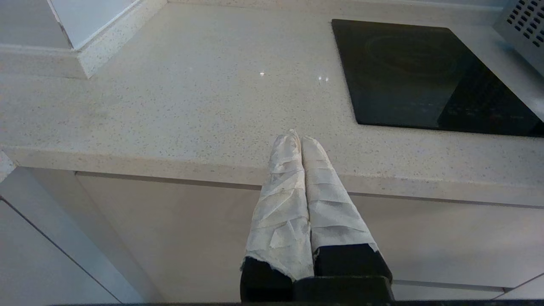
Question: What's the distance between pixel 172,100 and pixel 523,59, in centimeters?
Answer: 72.1

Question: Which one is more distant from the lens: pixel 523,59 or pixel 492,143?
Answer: pixel 523,59

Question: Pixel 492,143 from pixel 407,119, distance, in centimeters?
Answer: 12.2

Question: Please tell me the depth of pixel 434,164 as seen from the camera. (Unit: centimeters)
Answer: 36.7

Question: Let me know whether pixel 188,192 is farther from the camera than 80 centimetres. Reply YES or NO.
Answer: NO.

